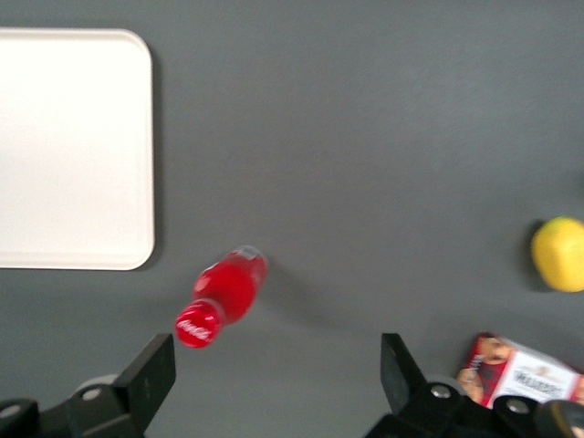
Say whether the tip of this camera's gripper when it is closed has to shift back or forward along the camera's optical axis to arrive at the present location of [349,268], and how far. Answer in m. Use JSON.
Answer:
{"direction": "forward", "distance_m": 0.261}

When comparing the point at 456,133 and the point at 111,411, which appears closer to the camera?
the point at 111,411

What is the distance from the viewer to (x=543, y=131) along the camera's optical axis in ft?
1.309

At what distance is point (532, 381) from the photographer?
0.361m

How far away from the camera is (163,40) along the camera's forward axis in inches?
15.29

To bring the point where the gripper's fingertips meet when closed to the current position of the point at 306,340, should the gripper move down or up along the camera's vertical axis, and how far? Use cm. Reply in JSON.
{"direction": "down", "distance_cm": 9.4}

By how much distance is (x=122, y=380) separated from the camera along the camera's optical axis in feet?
0.351

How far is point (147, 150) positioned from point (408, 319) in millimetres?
366

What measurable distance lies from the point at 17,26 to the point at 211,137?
24.3 centimetres

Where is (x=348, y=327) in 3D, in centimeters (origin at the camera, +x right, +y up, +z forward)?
(6.3, -13.0, 42.4)

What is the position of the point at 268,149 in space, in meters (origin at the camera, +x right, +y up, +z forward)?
(-0.031, 0.080, 0.401)

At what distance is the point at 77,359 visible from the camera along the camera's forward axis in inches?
16.91

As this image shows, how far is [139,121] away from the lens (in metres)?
0.396

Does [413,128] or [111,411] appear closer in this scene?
[111,411]

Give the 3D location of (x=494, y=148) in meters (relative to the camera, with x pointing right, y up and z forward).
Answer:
(0.227, 0.082, 0.401)

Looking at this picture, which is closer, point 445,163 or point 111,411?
point 111,411

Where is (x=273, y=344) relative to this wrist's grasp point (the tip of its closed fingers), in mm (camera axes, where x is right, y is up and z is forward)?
(-18, -98, 271)

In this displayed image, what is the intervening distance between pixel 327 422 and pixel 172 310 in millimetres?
238

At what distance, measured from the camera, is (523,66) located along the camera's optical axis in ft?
1.284

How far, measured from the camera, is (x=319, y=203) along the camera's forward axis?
16.06 inches

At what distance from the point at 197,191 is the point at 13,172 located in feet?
0.702

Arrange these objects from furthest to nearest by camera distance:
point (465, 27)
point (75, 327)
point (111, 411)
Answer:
point (75, 327), point (465, 27), point (111, 411)

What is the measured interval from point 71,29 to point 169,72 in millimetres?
116

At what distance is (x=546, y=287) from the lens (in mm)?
416

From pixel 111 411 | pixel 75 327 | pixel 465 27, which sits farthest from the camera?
pixel 75 327

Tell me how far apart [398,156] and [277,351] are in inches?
10.74

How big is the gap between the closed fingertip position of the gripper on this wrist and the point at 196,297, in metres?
0.135
